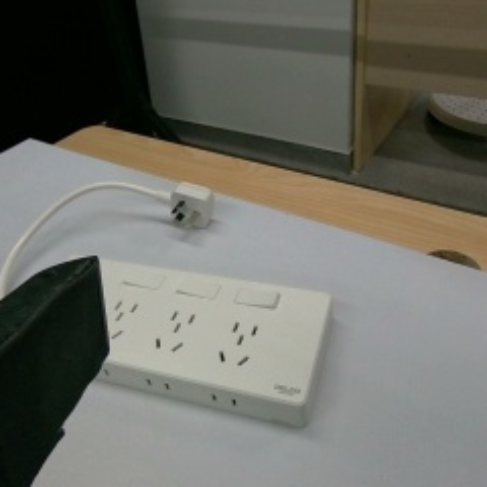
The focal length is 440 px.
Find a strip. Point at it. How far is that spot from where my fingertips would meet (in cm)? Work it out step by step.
Where the fingertips would meet: pixel (304, 268), depth ≈ 11.2 cm
Strip: pixel (216, 339), depth ≈ 27.8 cm
Forward = object depth - fingertip depth = 27.8 - 11.2 = 16.6 cm
Right of the fingertips ≈ -4.2 cm
Down from the fingertips ≈ 5.4 cm
Straight-line distance = √(forward² + right² + down²) = √(16.6² + (-4.2)² + 5.4²) = 18.0 cm
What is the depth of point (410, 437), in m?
0.243
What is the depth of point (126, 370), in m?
0.272
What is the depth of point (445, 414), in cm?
25.2
